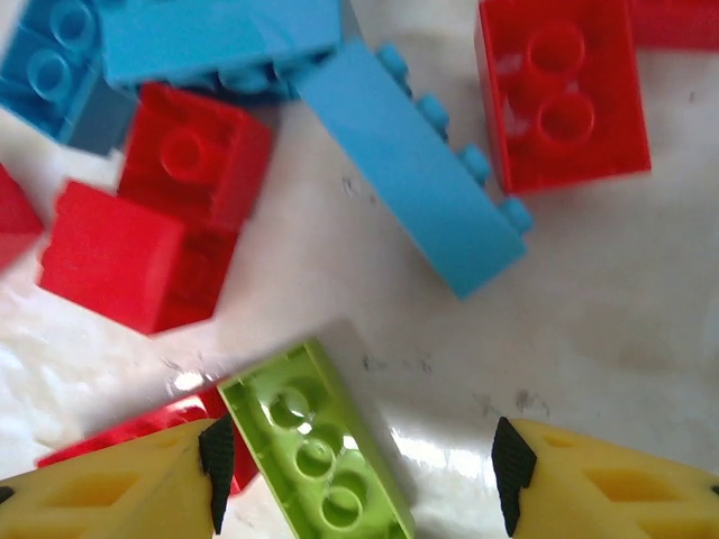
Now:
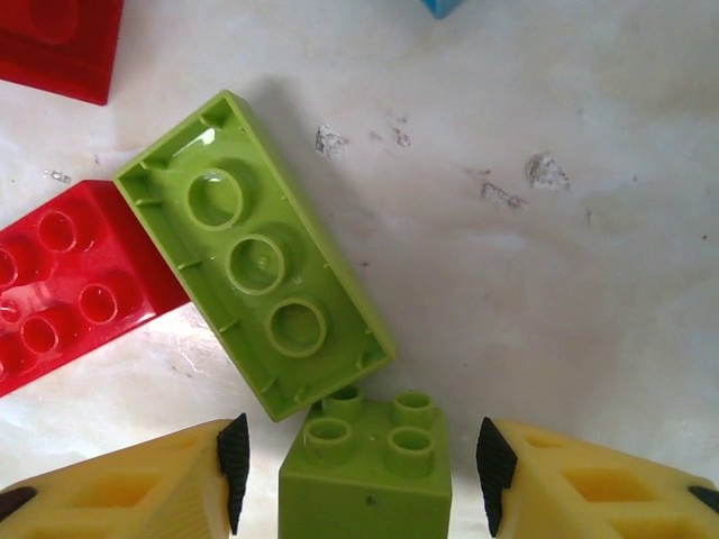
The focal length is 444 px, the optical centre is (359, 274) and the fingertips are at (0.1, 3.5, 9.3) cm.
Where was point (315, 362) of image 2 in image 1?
[352, 534]
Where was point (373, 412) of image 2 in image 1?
out of view
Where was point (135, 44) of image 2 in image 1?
[237, 281]
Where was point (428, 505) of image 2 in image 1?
out of view
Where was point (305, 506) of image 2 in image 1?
out of view
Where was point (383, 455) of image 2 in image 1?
out of view
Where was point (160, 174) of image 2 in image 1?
[252, 389]
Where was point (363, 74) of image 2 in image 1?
[402, 322]
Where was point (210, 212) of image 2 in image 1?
[284, 417]
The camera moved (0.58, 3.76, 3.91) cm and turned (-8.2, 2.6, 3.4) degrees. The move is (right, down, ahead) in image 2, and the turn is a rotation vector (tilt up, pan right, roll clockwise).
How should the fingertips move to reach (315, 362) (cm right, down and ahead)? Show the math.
Same point in image 1: (352, 534)
Lens distortion: small
Without the rotation = (352, 534) rotated by (8.2, -2.6, -3.4) degrees = (346, 456)
Shift in y = 456 - 362 = 94 px
Pixels from centre = 456 - 274 = 182 px
Depth = (focal length * move down - pixels from centre * move ahead) / shift = (444 * 3.76 - 182 * 3.91) / 94 = (1669.44 - 711.62) / 94 = 957.82 / 94 = 10.2 cm
Right of the camera = (x - centre x) * depth / focal length = (315 - 359) * 10.2 / 444 = -1.0 cm
Down from the camera = (y - centre y) * depth / focal length = (362 - 274) * 10.2 / 444 = 2.0 cm
Offset = (right, down, depth) - fingertips = (-1.0, 2.0, 10.2) - (0.1, 3.5, 9.3) = (-1.1, -1.5, 0.9) cm
Between the fingers? maybe
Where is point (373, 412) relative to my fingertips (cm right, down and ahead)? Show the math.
Same point in image 1: out of view, so can't triangulate
Depth ~ 10.2 cm
Right of the camera = (x - centre x) * depth / focal length = (373 - 359) * 10.2 / 444 = 0.3 cm
Down from the camera = (y - centre y) * depth / focal length = (412 - 274) * 10.2 / 444 = 3.2 cm
Offset = (right, down, depth) - fingertips = (0.3, 3.2, 10.2) - (0.1, 3.5, 9.3) = (0.2, -0.3, 0.9) cm
Between the fingers? maybe
